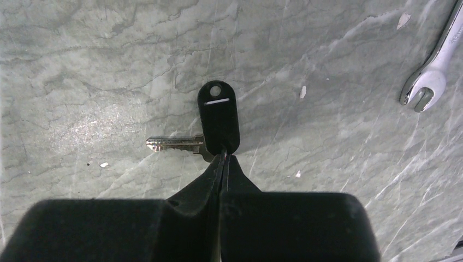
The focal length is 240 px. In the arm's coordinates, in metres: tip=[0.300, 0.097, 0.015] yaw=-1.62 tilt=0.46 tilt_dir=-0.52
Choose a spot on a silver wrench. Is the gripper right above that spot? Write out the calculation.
Silver wrench: at (428, 80)
Going straight down, the gripper lands at: (224, 152)
Offset right in the image: about 0.145 m
Offset up in the image: about 0.040 m
Image right, in the arm's axes = (cos(yaw), sin(yaw)) = (cos(-1.62), sin(-1.62)) = (-0.049, -0.999)
Image up, in the arm's axes = (-sin(yaw), cos(yaw)) = (0.999, -0.049)
Move = offset right * image right + offset up * image up = 0.145 * (-0.049, -0.999) + 0.040 * (0.999, -0.049) = (0.033, -0.147) m
New position = tip + move = (0.300, 0.097) + (0.033, -0.147) = (0.333, -0.050) m
Distance to move = sqrt(0.033^2 + (-0.147)^2) = 0.151 m
Lined up (within 0.02 m)? 0.151 >= 0.02, so no
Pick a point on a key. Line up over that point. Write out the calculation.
Key: at (190, 144)
Going straight down, the gripper lands at: (224, 152)
Offset right in the image: about -0.022 m
Offset up in the image: about 0.010 m
Image right, in the arm's axes = (cos(yaw), sin(yaw)) = (cos(-1.62), sin(-1.62)) = (-0.049, -0.999)
Image up, in the arm's axes = (-sin(yaw), cos(yaw)) = (0.999, -0.049)
Move = offset right * image right + offset up * image up = -0.022 * (-0.049, -0.999) + 0.010 * (0.999, -0.049) = (0.011, 0.021) m
New position = tip + move = (0.300, 0.097) + (0.011, 0.021) = (0.311, 0.118) m
Distance to move = sqrt(0.011^2 + 0.021^2) = 0.024 m
Lined up already (within 0.02 m)? 0.024 >= 0.02, so no
